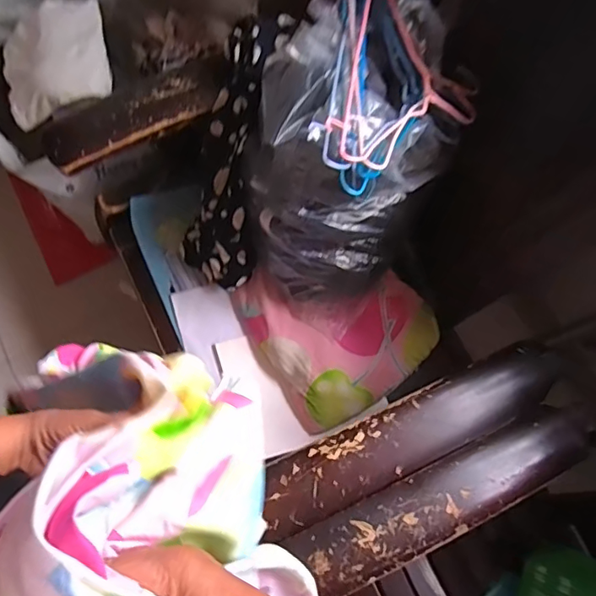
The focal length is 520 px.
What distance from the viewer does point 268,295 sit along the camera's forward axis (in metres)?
0.935

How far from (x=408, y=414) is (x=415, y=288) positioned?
0.324m

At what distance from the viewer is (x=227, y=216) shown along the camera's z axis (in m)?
0.877

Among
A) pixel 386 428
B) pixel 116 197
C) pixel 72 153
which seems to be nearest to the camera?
pixel 386 428

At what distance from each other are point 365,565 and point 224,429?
1.132ft

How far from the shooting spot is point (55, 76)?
2.920ft

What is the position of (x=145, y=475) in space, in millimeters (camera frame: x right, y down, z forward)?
(-96, 112, 313)

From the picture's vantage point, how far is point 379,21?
0.815m

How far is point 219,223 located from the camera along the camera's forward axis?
889 millimetres

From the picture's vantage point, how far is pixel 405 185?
76.8 cm

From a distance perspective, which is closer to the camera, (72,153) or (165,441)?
(165,441)

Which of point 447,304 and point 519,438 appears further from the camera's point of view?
point 447,304

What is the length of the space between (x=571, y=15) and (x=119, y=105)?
60.2 cm

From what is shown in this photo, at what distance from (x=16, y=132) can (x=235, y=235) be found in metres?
0.448

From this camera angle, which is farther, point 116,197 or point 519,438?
point 116,197

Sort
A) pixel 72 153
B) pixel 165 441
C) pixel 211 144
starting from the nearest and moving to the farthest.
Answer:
pixel 165 441, pixel 72 153, pixel 211 144

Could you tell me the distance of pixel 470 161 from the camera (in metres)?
0.846

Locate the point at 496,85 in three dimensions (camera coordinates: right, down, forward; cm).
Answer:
(27.1, -29.0, 79.5)

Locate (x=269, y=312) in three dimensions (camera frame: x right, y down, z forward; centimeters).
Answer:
(-5.2, 2.9, 92.3)

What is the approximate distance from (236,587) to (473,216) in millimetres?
727

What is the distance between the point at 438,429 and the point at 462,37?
0.561 meters

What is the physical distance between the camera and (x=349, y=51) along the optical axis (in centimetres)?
72.4

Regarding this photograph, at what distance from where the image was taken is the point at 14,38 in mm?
932
